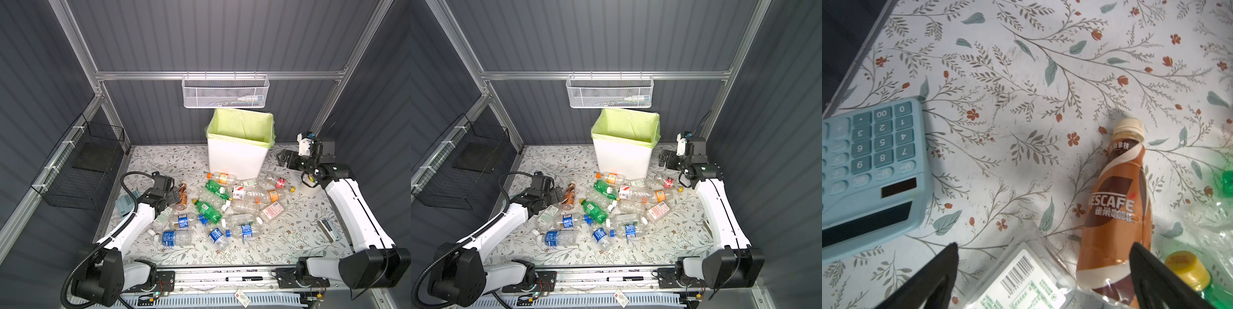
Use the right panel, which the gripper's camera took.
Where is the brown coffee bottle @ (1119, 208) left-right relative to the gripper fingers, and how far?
Right: 6.7 centimeters.
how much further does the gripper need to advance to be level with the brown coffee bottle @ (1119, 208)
5.2 centimeters.
